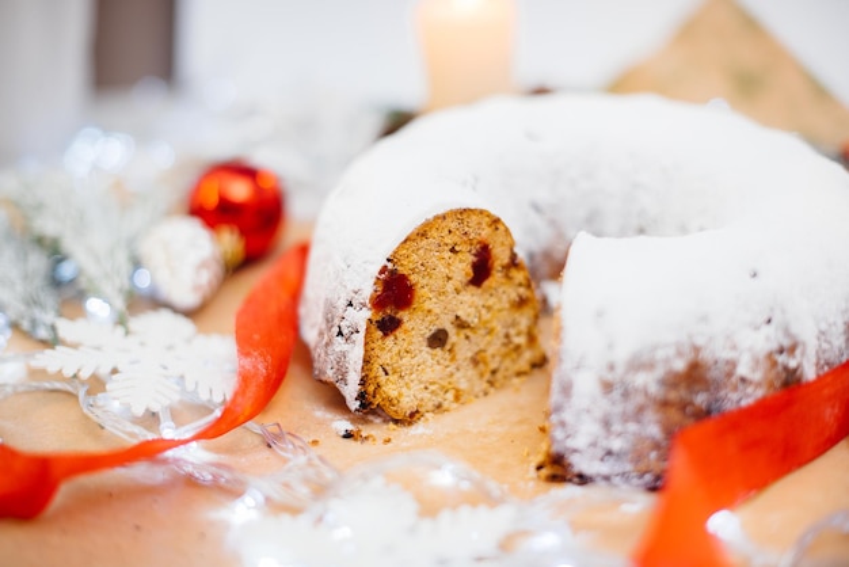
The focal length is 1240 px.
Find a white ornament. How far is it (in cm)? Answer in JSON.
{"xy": [147, 361], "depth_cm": 57.8}
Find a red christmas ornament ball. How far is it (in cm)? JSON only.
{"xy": [240, 205], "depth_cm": 69.5}
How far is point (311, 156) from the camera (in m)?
0.811
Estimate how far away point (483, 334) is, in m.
0.595
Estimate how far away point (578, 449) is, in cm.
51.2
